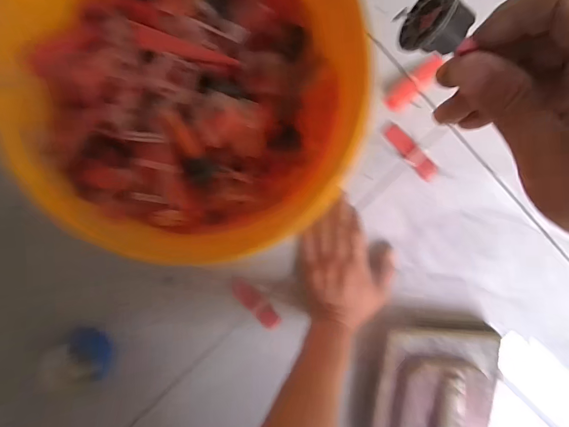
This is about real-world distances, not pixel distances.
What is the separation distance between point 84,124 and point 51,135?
3.1cm

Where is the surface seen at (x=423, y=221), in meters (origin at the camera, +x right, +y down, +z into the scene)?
(0.190, 0.011, 0.483)

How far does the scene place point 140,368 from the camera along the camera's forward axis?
1.716 ft

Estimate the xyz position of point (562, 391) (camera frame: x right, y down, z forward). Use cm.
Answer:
(127.7, 81.5, 161.2)

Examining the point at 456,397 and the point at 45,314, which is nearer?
the point at 456,397

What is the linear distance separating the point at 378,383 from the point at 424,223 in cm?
22.2

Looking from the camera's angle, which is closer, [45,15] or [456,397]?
[45,15]

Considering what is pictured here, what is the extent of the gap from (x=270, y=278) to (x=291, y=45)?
0.922ft

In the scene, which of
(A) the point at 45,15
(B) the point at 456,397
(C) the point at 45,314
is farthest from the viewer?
(C) the point at 45,314

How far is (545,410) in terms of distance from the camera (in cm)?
170.3

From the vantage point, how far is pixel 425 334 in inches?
17.61

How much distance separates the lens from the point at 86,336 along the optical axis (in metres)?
0.479

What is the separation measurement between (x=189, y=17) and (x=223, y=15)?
0.089 feet

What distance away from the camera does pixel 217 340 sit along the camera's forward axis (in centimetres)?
50.5

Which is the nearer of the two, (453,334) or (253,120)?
(253,120)

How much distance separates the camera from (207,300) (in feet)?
1.658

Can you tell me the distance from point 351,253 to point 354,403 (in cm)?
21.6

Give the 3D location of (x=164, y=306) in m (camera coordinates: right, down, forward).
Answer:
(-0.166, 0.128, 0.486)

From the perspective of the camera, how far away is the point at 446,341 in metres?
0.444

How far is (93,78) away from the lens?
26.5 cm

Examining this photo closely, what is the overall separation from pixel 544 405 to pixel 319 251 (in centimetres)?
196.7

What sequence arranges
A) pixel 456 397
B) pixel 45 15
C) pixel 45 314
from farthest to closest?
pixel 45 314, pixel 456 397, pixel 45 15

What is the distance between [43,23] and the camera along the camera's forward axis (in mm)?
250
